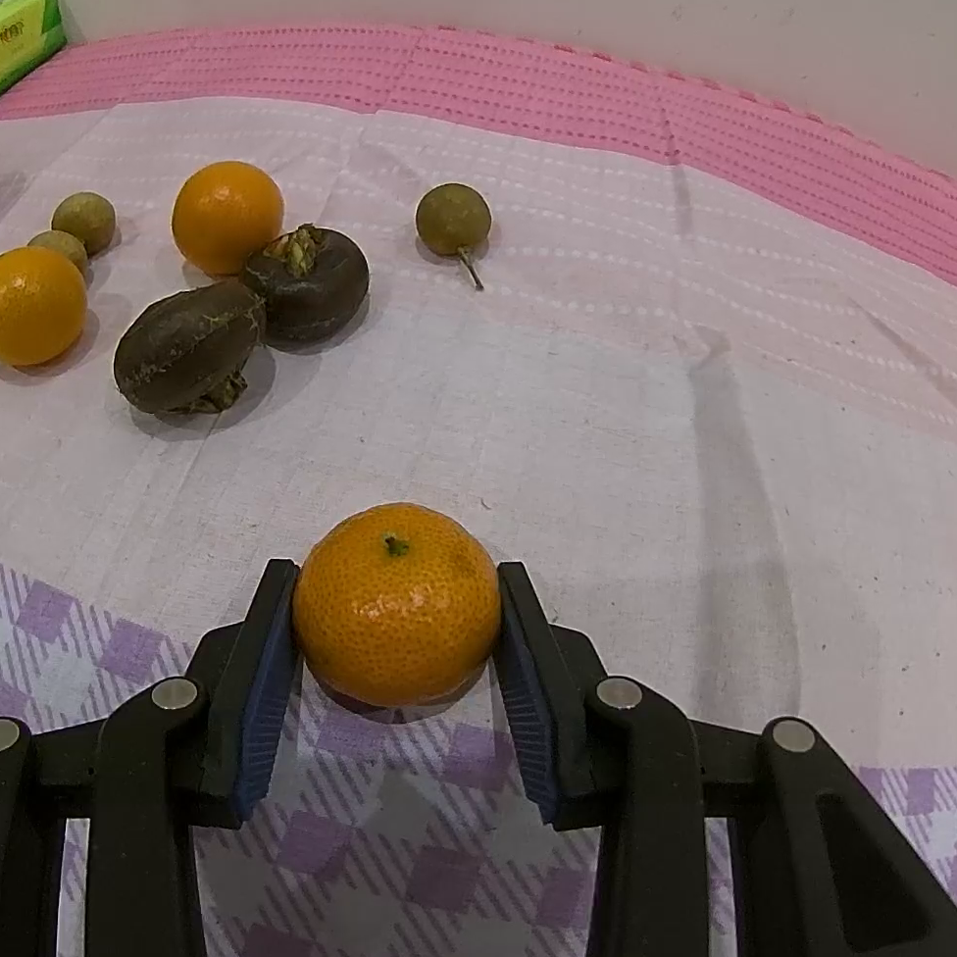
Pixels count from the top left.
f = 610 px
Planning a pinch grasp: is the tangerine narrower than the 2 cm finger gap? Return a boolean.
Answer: False
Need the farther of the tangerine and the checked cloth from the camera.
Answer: checked cloth
